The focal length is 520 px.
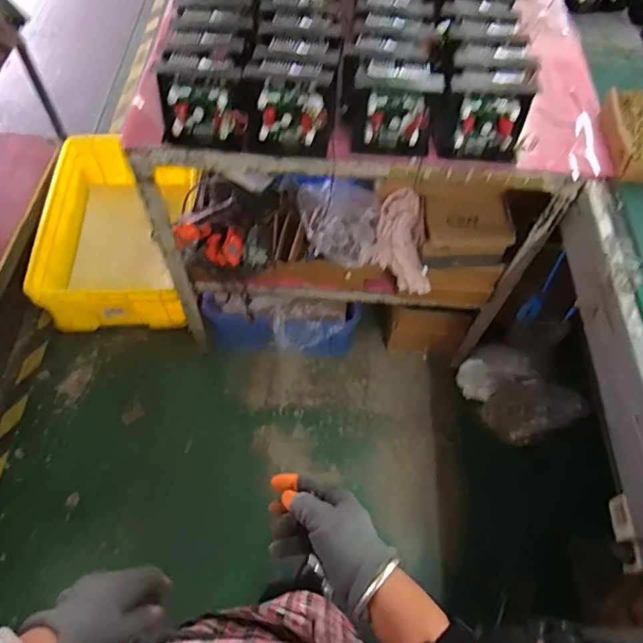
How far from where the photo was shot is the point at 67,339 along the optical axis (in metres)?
1.477

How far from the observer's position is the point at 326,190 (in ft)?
3.656

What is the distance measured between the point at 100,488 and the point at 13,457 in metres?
0.235

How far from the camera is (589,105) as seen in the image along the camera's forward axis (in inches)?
37.97

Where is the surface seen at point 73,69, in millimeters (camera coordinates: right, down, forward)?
(-1025, -1042, 2143)

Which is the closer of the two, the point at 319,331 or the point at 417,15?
the point at 417,15

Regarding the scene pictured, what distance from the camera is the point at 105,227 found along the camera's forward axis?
1.735 meters

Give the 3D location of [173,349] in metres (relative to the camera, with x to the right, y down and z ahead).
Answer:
(-0.426, 0.082, 1.492)

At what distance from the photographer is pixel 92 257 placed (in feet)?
5.703

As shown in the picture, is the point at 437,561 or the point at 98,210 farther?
the point at 98,210

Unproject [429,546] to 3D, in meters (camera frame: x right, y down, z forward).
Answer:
(0.268, 0.560, 1.287)

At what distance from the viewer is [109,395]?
1422 millimetres

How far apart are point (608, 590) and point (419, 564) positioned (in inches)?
17.11

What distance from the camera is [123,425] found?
1.376 metres

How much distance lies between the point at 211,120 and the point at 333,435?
883 millimetres

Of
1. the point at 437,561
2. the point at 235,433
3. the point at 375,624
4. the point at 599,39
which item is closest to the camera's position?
the point at 375,624

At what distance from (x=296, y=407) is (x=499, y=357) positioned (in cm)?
58.9

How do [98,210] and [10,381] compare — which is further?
[98,210]

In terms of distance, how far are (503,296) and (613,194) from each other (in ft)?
1.197

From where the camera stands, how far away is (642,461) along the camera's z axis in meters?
0.690

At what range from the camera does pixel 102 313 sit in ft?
4.829

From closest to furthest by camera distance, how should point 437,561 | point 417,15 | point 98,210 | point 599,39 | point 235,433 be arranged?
point 417,15
point 599,39
point 437,561
point 235,433
point 98,210

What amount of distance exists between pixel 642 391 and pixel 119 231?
5.215ft
